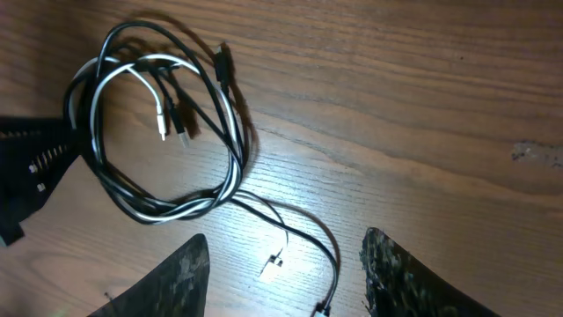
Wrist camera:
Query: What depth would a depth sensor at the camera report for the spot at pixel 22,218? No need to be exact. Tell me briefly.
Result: 0.22 m or so.
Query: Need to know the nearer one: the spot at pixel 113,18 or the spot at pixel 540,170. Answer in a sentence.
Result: It looks like the spot at pixel 540,170 is nearer.
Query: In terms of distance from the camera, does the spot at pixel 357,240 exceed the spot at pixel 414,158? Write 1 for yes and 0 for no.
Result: 1
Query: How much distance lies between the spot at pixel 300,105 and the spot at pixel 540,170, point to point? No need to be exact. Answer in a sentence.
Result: My estimate is 0.18 m.
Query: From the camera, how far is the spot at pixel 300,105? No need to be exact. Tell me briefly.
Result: About 0.23 m.
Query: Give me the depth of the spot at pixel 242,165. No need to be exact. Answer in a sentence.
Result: It's 0.25 m away.
